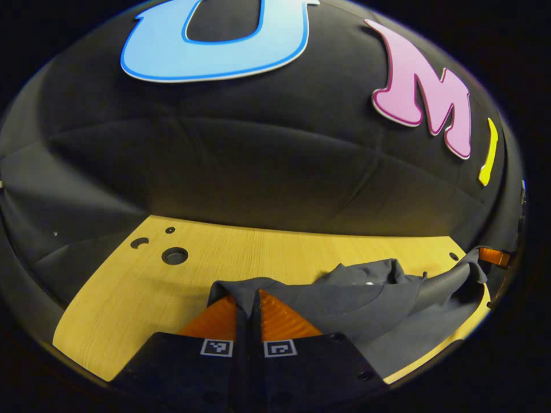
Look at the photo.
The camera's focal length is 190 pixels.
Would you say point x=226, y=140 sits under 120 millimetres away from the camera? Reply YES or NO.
NO
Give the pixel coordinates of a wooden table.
x=285, y=252
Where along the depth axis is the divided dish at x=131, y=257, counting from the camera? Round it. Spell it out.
No divided dish in this image
